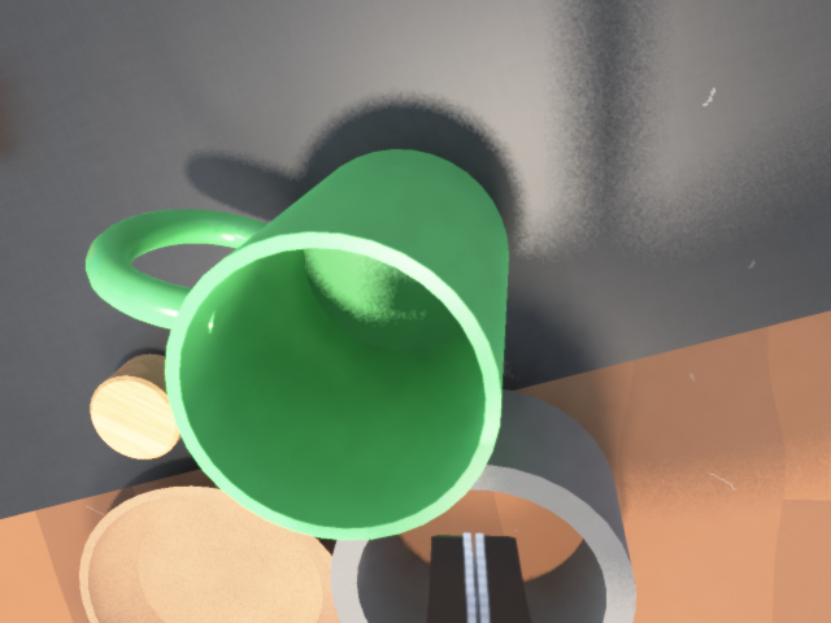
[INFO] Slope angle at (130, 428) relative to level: 0°
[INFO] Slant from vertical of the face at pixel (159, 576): 90°
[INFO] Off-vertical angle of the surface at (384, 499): 0°
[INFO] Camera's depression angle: 68°
